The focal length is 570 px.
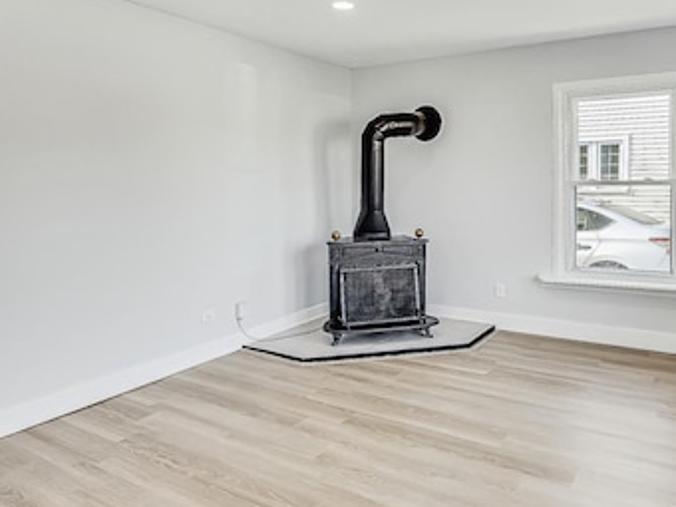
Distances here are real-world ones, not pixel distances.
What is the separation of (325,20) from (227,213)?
1610mm

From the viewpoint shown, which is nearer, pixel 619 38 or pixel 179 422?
pixel 179 422

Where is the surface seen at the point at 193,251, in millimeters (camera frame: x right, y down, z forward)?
(-1034, -19, 4222)

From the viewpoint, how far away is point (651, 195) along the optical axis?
4.28 m

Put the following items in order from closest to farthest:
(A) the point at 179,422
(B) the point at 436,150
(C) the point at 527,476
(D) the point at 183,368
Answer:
(C) the point at 527,476, (A) the point at 179,422, (D) the point at 183,368, (B) the point at 436,150

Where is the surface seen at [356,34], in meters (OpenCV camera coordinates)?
(0.16, -1.70, 4.40)

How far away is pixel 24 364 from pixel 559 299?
12.7 feet

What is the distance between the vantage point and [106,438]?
3.08m

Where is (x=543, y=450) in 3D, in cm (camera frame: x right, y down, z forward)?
(101, 96, 274)

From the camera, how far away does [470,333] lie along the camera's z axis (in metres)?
4.79

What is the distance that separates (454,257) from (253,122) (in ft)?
7.14

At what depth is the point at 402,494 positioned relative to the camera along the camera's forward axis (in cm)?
241

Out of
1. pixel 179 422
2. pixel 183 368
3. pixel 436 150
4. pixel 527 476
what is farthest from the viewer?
pixel 436 150

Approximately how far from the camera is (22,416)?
3240mm

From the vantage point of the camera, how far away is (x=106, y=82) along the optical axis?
3582 mm

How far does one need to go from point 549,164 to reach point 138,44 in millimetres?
3244

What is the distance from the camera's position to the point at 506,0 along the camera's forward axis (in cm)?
350

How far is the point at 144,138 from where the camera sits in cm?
382

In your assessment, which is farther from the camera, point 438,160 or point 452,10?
point 438,160

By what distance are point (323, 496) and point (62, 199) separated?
2244mm

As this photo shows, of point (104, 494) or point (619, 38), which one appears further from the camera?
point (619, 38)

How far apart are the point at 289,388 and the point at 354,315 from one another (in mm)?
1107

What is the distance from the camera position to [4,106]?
3115mm
